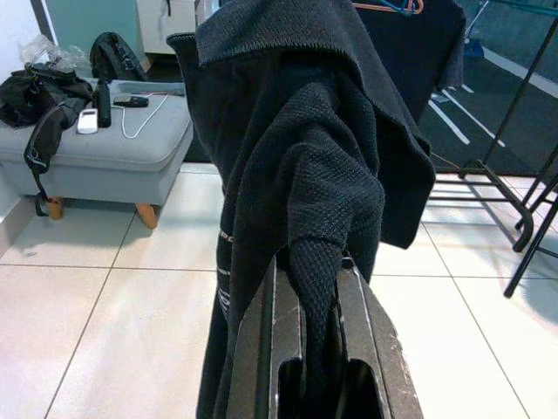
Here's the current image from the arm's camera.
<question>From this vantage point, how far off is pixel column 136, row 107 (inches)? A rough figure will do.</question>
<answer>43</answer>
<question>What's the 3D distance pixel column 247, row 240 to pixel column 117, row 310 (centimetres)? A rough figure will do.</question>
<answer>95</answer>
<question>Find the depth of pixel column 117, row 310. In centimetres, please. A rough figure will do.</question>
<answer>93</answer>
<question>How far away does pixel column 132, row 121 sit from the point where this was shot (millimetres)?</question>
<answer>1014</answer>
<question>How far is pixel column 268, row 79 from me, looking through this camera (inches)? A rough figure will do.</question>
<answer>5</answer>
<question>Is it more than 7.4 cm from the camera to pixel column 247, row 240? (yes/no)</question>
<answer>Yes</answer>
